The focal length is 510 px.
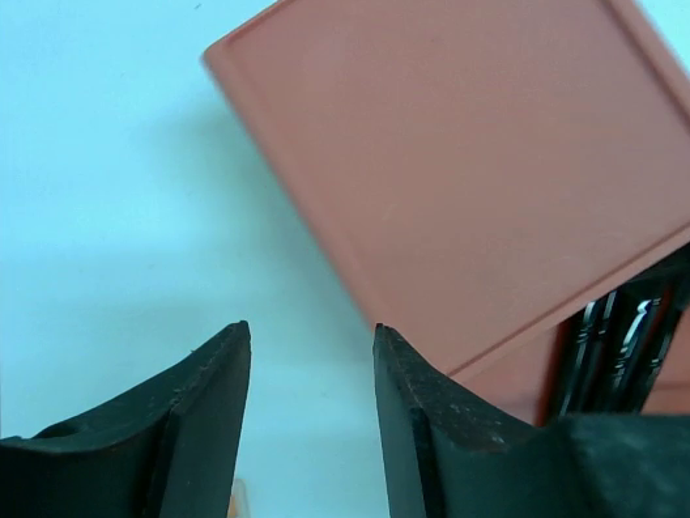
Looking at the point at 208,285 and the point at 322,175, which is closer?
the point at 322,175

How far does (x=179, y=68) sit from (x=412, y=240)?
265mm

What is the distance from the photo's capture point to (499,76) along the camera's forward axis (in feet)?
0.788

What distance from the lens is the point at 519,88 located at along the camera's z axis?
9.43 inches

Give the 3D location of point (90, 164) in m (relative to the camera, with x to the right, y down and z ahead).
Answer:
(-0.200, -0.074, 0.398)

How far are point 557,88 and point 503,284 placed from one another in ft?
0.308

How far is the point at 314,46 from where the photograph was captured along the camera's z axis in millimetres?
245

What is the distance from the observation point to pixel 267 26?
0.247m

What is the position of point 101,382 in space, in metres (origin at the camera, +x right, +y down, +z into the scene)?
(-0.190, 0.096, 0.390)

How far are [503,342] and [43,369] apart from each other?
1.153ft

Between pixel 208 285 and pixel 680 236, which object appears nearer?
pixel 680 236

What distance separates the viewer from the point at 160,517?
7.3 centimetres

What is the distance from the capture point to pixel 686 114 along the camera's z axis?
0.235 m

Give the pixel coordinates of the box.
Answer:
[473, 152]

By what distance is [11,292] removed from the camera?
1.304ft

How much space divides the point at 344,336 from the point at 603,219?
204 mm

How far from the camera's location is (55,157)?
400 mm

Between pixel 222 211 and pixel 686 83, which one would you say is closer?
pixel 686 83
